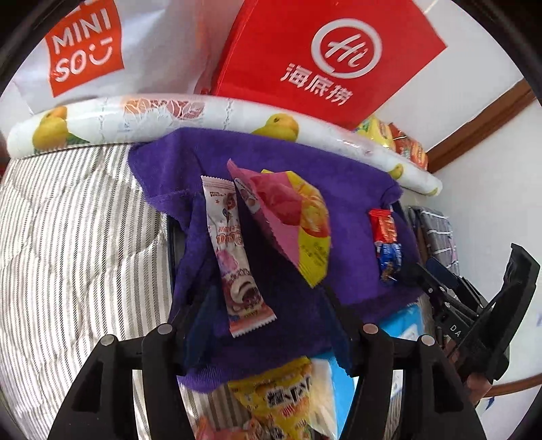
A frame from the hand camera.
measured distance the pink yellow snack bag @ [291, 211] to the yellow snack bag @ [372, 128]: 0.31 metres
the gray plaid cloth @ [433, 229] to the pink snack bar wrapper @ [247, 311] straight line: 0.39 metres
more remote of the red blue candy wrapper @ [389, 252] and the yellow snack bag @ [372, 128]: the yellow snack bag
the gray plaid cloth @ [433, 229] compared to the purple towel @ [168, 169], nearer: the purple towel
